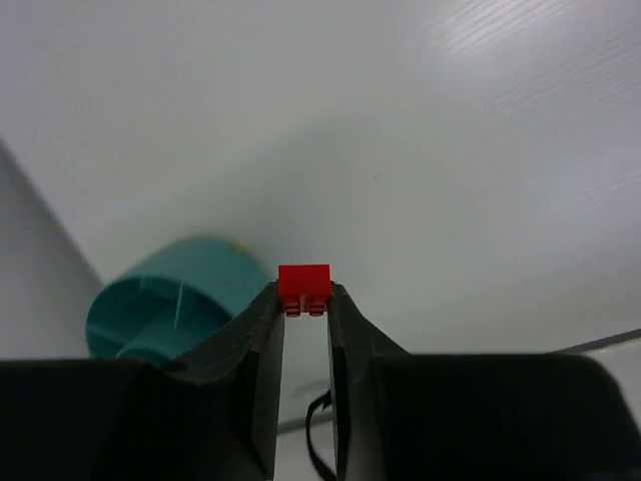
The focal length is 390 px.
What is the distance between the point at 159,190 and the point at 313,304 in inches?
10.73

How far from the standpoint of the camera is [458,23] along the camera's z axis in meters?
0.272

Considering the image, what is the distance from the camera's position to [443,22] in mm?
273

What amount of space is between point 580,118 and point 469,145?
3.06 inches

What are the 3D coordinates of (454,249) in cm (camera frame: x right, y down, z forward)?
(10.9, 0.7, 32.8)

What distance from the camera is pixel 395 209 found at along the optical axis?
0.325 metres

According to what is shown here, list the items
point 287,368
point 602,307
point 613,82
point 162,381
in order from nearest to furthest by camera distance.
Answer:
point 162,381, point 613,82, point 602,307, point 287,368

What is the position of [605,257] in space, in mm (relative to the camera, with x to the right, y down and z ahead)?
(224, 13, 310)

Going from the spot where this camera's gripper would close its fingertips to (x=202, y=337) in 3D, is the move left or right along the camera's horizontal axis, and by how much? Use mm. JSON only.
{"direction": "left", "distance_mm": 88}

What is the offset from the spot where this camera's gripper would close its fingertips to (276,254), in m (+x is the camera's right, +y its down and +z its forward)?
(-0.036, -0.007, 0.207)

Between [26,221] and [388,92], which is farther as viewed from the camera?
[26,221]

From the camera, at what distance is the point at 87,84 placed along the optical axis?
1.081ft

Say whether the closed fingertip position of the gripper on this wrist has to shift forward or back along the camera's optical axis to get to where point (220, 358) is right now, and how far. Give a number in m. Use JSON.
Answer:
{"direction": "back", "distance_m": 0.073}

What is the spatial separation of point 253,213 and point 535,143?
0.760ft

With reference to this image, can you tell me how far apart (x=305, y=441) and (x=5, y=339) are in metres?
0.331

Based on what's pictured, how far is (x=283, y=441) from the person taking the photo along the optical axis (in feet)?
1.404

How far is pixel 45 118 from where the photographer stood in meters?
0.347

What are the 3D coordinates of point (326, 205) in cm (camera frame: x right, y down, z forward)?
(0.1, -3.0, 33.3)

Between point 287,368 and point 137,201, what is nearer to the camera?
point 137,201

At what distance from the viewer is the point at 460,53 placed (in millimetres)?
278

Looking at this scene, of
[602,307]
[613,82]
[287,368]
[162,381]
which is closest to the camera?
[162,381]

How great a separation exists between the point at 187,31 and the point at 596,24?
0.956 ft

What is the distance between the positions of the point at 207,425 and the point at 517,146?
12.00 inches

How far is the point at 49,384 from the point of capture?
0.032 m

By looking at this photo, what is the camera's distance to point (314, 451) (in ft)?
1.375

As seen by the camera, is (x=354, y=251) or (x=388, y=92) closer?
(x=388, y=92)

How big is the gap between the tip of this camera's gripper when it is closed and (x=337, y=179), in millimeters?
188
